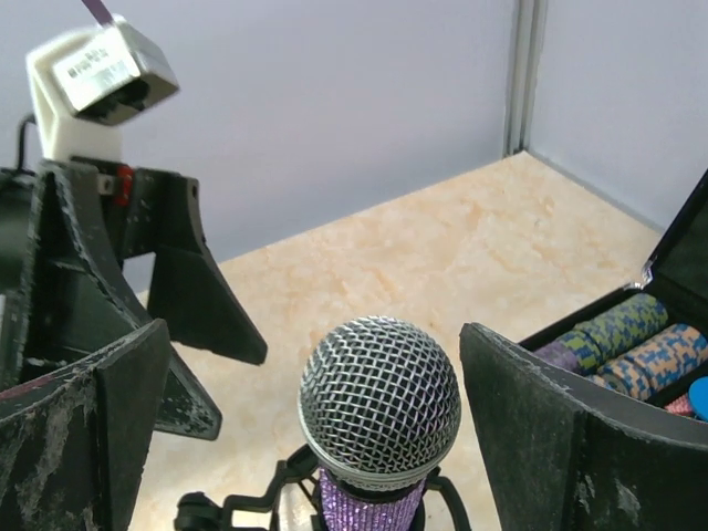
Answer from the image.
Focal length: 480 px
Distance from the surface at x=410, y=43 to the surface at x=284, y=483?
Answer:
Approximately 598 millimeters.
I'm trying to figure out how much farther back the surface at x=60, y=247 is than the surface at x=691, y=422. Any idea?
Answer:
By about 93 millimeters.
the depth at the surface at x=410, y=43?
Answer:
Approximately 656 millimeters.
So how far away from us is the surface at x=284, y=483 in this picture?
Answer:
237 millimeters.
What depth does the camera see the surface at x=505, y=407 at?
Answer:
117 millimeters, roughly.
What's the range from the camera to the surface at x=47, y=110?
Answer:
196 millimeters from the camera.
I want to know how far the surface at x=47, y=110 is from the surface at x=93, y=451.
Answer:
About 165 millimeters, straight-line.
The surface at x=93, y=451: less than 50 millimeters from camera? (yes/no)
Answer:
no
